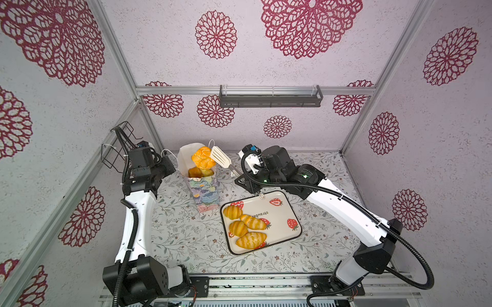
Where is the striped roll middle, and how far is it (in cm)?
(256, 223), 89.7 cm
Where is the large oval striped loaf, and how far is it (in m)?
(251, 240), 0.832 m
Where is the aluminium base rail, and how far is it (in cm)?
(292, 290), 75.7 cm
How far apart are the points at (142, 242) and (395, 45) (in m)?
1.171
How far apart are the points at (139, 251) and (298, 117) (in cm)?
99.1
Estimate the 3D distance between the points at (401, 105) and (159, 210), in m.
1.232
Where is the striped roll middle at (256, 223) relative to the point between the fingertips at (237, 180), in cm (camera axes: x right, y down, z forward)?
8.2, 21.5, 21.5
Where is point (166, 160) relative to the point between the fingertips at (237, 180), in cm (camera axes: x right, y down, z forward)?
-25.2, -7.2, 0.2
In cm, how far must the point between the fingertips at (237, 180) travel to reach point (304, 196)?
26.5
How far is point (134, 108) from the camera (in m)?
0.917
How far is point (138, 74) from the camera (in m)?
0.897
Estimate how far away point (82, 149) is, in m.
0.656
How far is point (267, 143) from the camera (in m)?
1.242
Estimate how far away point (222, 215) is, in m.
0.946
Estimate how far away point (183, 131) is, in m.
1.153
